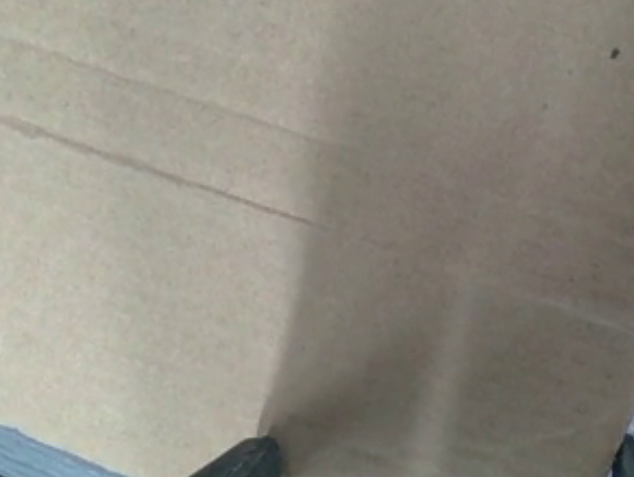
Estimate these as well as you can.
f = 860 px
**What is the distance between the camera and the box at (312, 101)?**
13.1 cm.

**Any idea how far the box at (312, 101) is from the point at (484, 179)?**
2.8 cm.

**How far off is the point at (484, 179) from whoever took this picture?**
12.4 cm.

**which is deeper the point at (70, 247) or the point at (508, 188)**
The point at (70, 247).

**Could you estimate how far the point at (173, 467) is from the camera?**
15.6 cm.

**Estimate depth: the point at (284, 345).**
14.2 cm.

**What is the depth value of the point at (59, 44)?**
14.4 cm.

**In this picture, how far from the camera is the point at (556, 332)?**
12.6 cm.

